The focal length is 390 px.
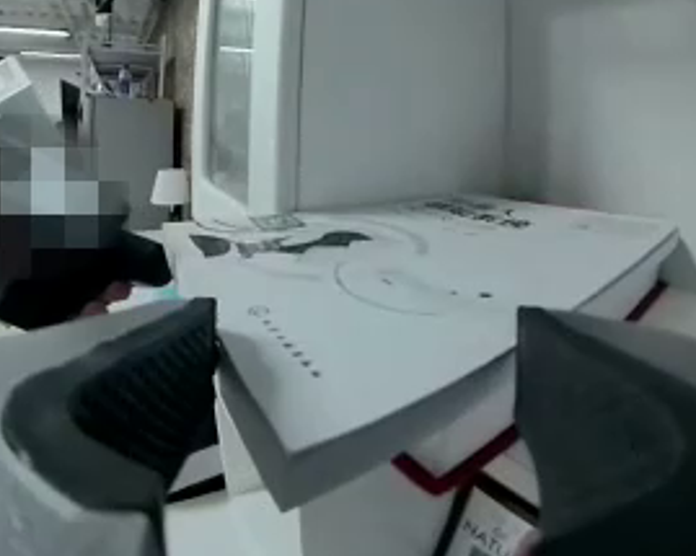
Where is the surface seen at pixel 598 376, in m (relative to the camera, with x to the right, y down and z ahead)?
(0.043, 0.020, 0.067)

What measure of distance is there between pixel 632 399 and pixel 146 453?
84 mm

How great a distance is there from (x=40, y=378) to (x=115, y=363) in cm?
1.2

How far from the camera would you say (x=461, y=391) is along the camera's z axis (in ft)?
0.342

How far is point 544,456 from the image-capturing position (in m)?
0.087

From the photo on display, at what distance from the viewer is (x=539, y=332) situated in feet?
0.282

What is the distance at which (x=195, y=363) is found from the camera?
3.48 inches

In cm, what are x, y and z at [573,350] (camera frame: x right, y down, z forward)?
(4.3, 1.6, 7.4)

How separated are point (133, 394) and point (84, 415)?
11 mm

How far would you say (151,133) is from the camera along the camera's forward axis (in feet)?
7.364

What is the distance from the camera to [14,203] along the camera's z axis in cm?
17.7

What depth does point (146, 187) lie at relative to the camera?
233.2 cm

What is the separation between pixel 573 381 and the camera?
75mm

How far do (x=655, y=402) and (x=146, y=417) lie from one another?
8.5 cm

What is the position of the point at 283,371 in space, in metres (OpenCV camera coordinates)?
(-0.016, 0.024, 0.103)

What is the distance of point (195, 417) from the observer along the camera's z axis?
9.1cm
